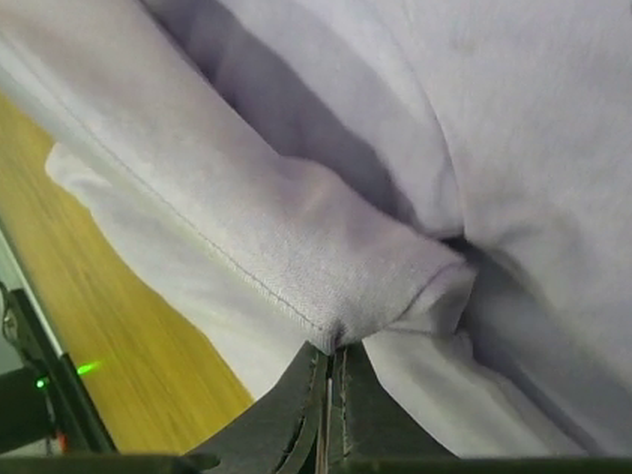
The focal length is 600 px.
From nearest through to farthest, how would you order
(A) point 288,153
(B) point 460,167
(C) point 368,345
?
(B) point 460,167
(C) point 368,345
(A) point 288,153

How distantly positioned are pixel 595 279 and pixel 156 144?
0.377ft

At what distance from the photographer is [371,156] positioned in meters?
0.172

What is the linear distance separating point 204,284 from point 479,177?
0.128 meters

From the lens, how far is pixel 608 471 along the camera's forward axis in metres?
0.031

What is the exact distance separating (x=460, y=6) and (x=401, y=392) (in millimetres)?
105

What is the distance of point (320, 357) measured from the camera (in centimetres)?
12.3

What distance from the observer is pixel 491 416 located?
0.150 meters

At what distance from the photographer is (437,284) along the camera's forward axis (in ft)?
0.439

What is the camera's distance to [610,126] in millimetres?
120

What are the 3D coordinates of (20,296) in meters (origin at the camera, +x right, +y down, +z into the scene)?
(-0.255, 0.052, 0.526)

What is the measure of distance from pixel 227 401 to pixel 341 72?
0.169 metres

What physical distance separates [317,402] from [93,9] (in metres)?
0.137

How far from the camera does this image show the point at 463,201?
14.8cm

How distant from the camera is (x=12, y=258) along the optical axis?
54.2cm

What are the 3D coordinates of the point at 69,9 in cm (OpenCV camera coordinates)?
(-7.0, -6.4, 17.6)

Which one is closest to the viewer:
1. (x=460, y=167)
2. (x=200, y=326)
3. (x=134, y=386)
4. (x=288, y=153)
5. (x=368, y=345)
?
(x=460, y=167)

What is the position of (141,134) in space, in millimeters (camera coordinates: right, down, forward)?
(-46, -27, 164)

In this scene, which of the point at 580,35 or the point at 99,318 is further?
the point at 99,318

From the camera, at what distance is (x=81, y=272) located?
40.2 centimetres

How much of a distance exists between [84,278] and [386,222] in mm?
304

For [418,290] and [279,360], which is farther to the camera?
[279,360]

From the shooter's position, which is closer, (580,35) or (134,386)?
(580,35)
